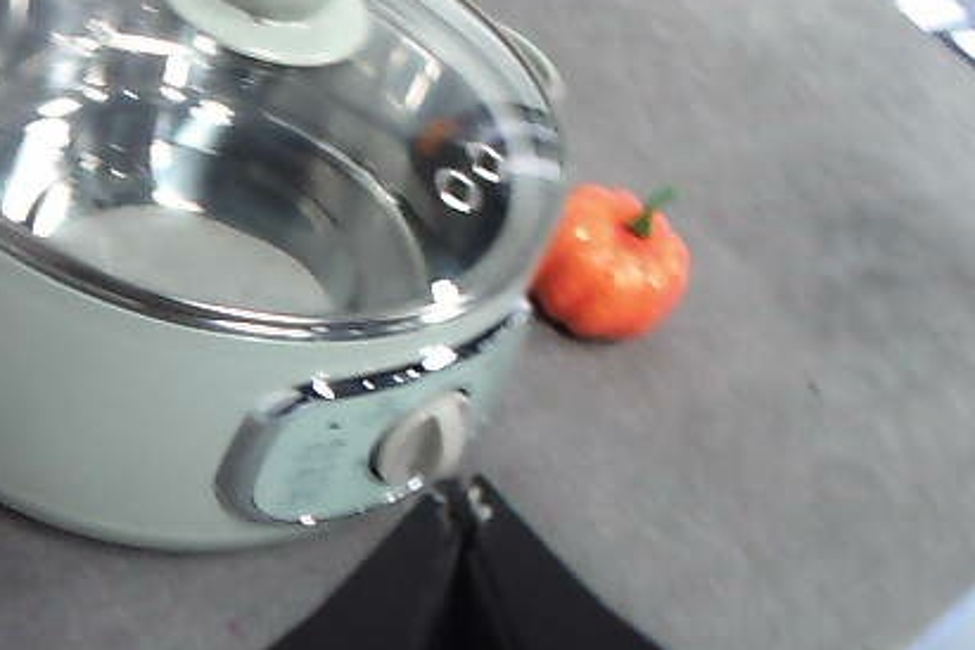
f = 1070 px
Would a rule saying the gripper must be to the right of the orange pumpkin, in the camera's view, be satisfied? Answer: no
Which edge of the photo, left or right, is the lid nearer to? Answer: left
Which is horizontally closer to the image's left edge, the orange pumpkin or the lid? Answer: the lid
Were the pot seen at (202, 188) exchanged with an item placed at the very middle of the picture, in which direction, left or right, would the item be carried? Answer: left
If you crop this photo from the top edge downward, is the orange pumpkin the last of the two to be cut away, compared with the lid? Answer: yes
